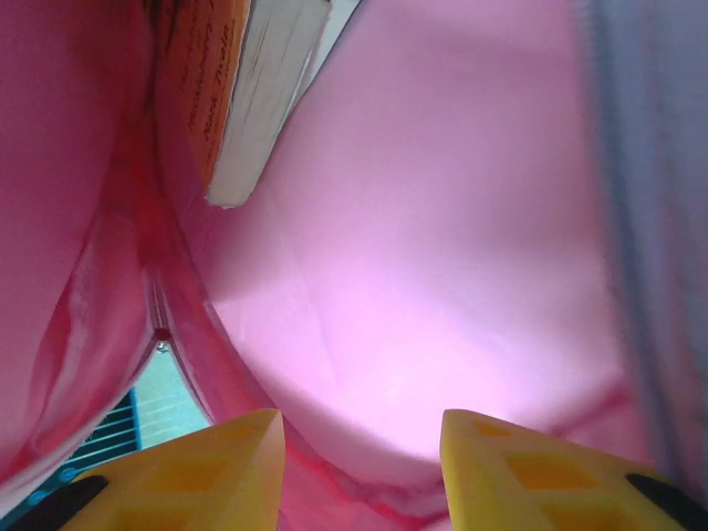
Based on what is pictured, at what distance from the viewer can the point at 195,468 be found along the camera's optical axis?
0.233ft

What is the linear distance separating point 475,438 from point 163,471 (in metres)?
0.052

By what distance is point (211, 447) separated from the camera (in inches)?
2.85

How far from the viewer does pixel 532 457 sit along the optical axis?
0.230ft

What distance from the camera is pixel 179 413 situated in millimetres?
476

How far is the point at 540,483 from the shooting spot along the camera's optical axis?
0.232ft

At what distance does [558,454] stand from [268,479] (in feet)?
0.167

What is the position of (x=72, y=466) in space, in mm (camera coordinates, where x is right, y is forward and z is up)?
(-424, 641, -294)

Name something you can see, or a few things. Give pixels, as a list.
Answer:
- orange-covered book (238, 100)

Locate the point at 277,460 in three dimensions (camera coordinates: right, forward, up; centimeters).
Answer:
(-1.6, 8.7, -3.9)

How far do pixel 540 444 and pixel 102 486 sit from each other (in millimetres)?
68

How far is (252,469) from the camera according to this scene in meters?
0.069

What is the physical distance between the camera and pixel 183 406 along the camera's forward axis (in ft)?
1.530

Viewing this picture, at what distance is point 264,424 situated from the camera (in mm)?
82
